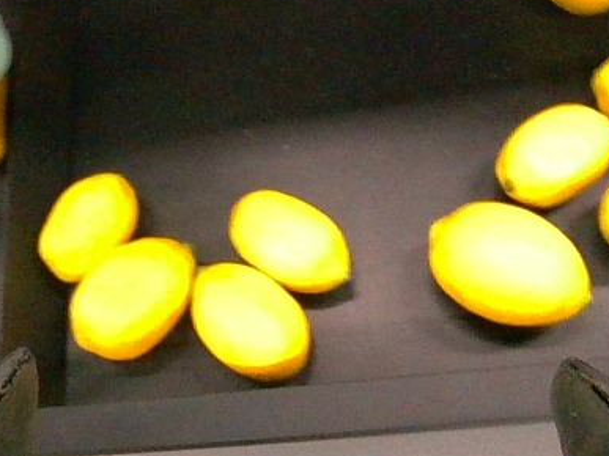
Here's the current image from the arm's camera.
Nearer to camera: point <184, 441>, or point <452, 231>?
Point <184, 441>.
Nearer to camera: point <241, 310>, or point <49, 214>?
Point <241, 310>.
Range to point <255, 246> (mm)?
387 mm.
Quick one: depth of point <553, 338> (mm)?
384 mm.
How far back from the lens is point <579, 250> (mm)?
402 mm.
I need the actual distance from point <255, 246> to point <452, 231>, not the on-screen one. Measure in mm.
117 mm.
